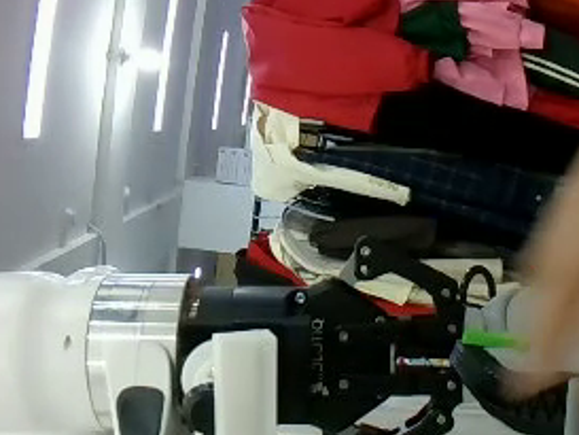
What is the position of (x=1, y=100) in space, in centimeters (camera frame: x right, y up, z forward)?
(-112.7, 46.4, 283.8)

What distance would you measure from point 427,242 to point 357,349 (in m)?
1.52

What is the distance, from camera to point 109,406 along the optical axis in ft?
1.21

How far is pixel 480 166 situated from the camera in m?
1.82

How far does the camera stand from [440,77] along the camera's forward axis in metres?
1.75

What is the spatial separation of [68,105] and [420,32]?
7.609 ft

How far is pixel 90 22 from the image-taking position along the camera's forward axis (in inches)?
147.54

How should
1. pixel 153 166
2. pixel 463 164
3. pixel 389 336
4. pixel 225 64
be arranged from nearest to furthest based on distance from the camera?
1. pixel 389 336
2. pixel 463 164
3. pixel 153 166
4. pixel 225 64

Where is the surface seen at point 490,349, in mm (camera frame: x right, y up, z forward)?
(103, -67, 381)

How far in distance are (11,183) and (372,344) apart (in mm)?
2939

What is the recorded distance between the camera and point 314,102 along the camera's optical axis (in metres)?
1.85

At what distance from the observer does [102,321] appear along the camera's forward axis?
383 mm

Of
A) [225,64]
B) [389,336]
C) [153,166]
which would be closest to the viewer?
[389,336]

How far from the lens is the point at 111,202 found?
4.56m

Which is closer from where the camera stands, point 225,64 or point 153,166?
point 153,166

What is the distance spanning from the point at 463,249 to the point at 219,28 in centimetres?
453.3

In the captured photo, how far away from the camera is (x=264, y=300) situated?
1.277ft

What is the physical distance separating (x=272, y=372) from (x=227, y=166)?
19.720 ft

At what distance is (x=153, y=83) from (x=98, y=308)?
4.78 metres

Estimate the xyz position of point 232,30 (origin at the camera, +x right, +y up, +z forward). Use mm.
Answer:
(-482, 1526, 6158)

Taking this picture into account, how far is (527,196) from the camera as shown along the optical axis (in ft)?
6.00

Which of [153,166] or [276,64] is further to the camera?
[153,166]
